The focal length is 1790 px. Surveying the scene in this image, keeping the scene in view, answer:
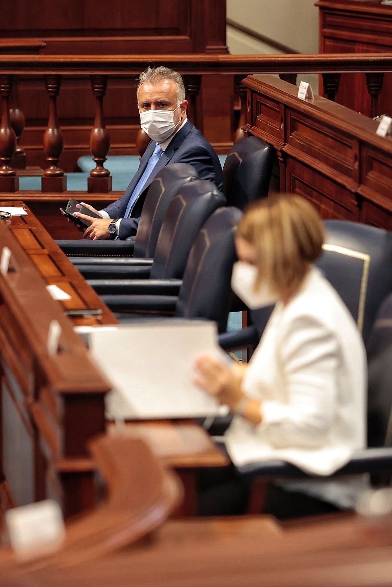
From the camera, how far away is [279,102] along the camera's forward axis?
273 inches

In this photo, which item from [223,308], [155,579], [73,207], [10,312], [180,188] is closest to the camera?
[155,579]

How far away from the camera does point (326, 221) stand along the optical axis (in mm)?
4543

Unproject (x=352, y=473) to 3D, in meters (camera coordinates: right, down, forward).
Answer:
(0.28, 0.32, 3.19)

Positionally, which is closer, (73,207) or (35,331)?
(35,331)

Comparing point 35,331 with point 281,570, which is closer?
point 281,570

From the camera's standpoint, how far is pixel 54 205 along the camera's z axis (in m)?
9.05

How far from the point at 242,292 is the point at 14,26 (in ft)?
30.9

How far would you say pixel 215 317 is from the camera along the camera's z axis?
4.78 metres

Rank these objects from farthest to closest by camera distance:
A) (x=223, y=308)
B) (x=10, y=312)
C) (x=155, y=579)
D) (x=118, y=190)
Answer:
1. (x=118, y=190)
2. (x=223, y=308)
3. (x=10, y=312)
4. (x=155, y=579)

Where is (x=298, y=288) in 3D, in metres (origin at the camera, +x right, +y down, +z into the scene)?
(0.19, -0.01, 3.23)

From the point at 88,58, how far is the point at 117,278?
3.01m

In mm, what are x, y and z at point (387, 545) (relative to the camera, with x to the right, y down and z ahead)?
(158, 208, 1473)

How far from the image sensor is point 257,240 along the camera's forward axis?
124 inches

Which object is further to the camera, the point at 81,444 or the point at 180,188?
the point at 180,188

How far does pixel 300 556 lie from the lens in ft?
4.67

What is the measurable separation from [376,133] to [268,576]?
12.1ft

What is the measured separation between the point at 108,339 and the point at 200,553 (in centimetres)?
163

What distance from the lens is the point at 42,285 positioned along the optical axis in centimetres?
404

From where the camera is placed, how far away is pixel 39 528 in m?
1.87

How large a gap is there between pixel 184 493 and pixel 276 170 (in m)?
4.35

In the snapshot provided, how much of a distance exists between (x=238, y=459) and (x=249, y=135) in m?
4.67

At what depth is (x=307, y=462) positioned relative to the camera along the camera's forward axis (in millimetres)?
3162
